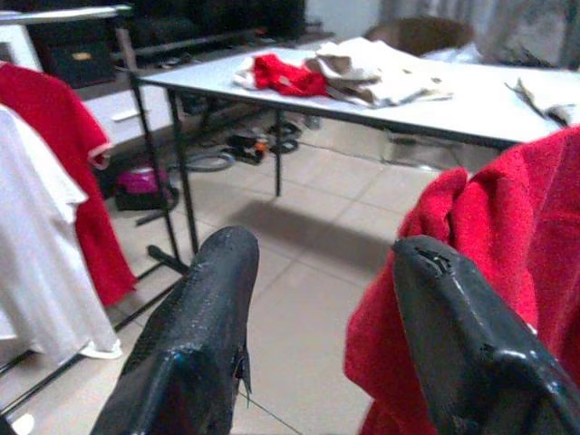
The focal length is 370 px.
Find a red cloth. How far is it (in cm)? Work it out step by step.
Location: (286, 79)
Opposite edges: (254, 68), (326, 86)
Size in the image = √((326 - 254)² + (86 - 68)²) = 74 px
True size ≈ 19.1 cm
Distance = focal length × true size / size in the image = 370 × 19.1 / 74 = 95.5 cm
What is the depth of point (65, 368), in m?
1.00
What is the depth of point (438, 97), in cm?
86.1
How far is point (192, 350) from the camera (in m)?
0.06
